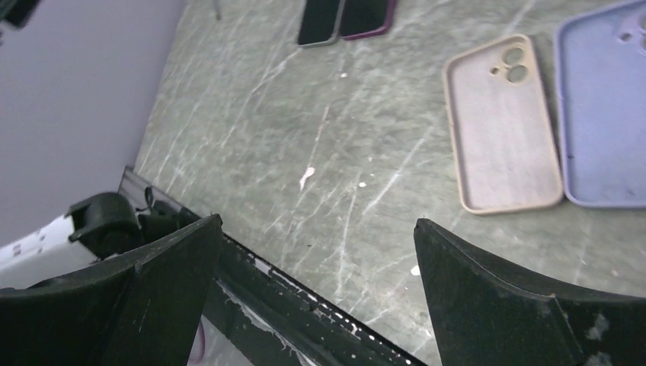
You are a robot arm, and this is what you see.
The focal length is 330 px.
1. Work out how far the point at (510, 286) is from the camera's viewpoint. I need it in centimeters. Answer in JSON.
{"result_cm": 7.2}
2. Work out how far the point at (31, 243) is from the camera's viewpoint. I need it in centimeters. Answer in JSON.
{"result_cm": 42.9}
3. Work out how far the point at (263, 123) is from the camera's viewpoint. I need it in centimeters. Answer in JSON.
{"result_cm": 48.5}
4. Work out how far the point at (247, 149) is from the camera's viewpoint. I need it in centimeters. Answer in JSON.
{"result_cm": 49.6}
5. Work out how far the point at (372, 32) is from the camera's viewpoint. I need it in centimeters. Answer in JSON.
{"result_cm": 38.2}
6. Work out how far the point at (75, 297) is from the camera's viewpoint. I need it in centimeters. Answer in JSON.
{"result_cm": 6.5}
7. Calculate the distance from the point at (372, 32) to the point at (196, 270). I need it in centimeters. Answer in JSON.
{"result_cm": 34.6}
